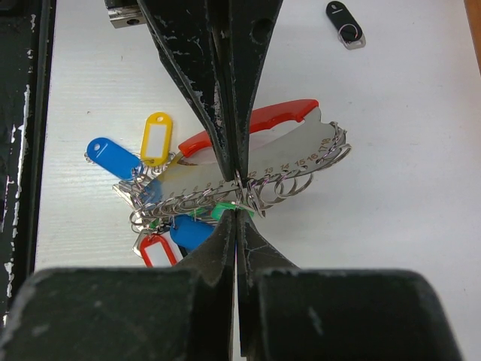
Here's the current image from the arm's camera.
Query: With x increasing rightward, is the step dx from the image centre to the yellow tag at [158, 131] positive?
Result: No.
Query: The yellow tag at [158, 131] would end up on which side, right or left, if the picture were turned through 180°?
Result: Right.
